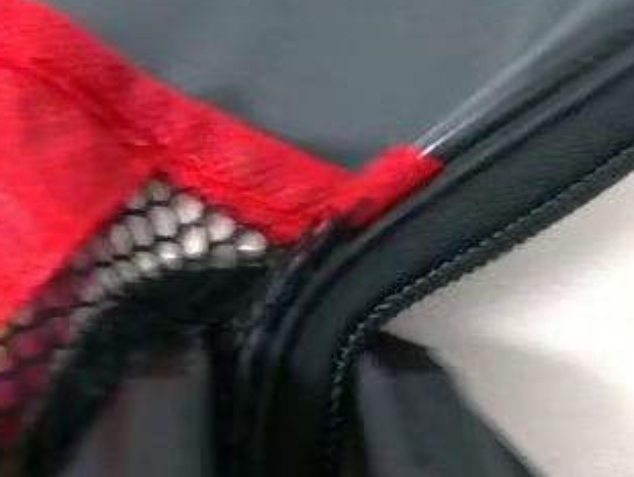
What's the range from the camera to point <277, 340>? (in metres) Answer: 0.083 m
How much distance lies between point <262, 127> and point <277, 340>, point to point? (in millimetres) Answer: 28 mm
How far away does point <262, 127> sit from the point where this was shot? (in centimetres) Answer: 9.8 cm
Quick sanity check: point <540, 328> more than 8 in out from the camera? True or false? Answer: false
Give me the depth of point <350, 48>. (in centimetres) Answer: 10.1 cm
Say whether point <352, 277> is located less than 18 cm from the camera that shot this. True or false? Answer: true
